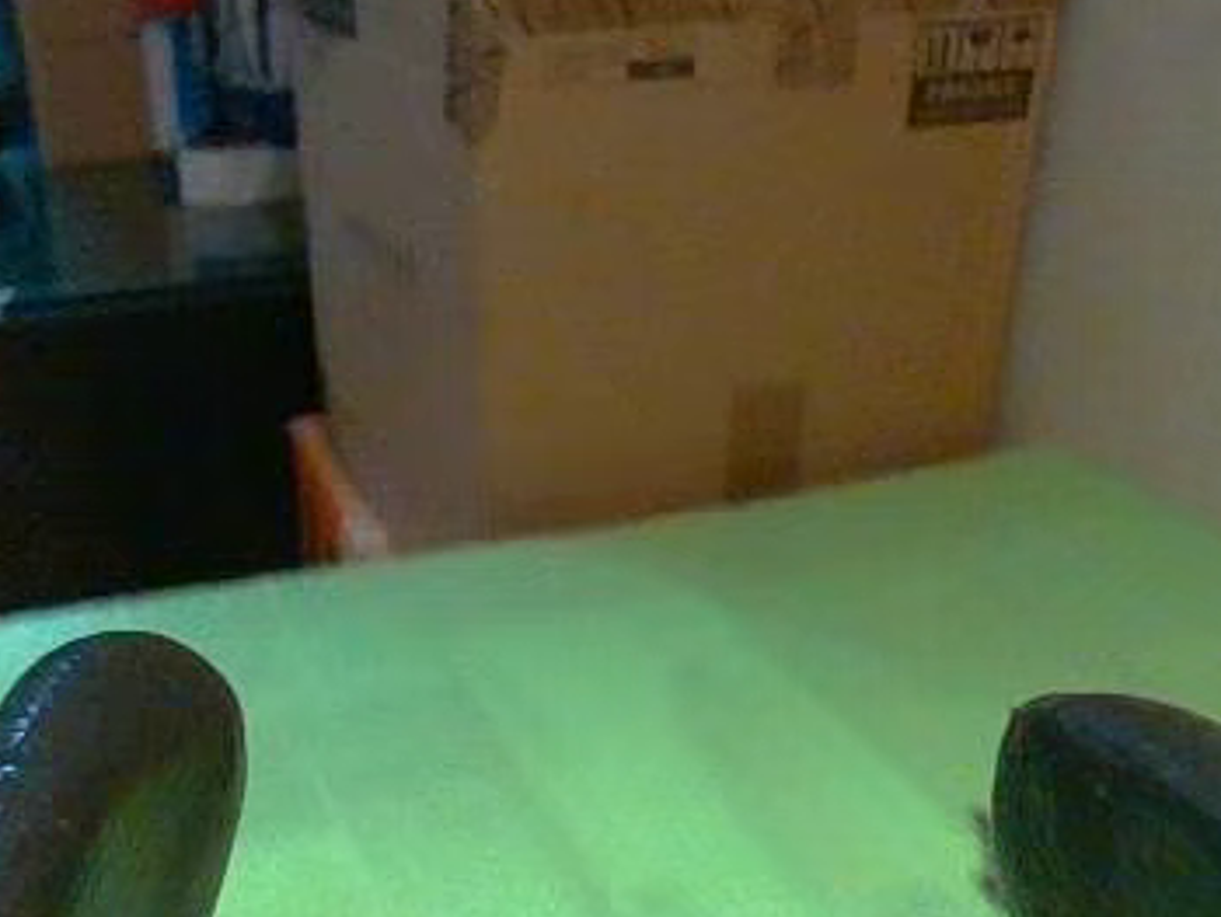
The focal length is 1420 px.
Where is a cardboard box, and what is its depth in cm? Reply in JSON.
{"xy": [744, 134], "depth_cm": 67.1}
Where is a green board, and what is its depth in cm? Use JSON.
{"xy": [563, 761], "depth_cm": 51.6}
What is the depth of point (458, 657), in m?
0.583
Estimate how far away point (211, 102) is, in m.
1.238
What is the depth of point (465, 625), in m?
0.608
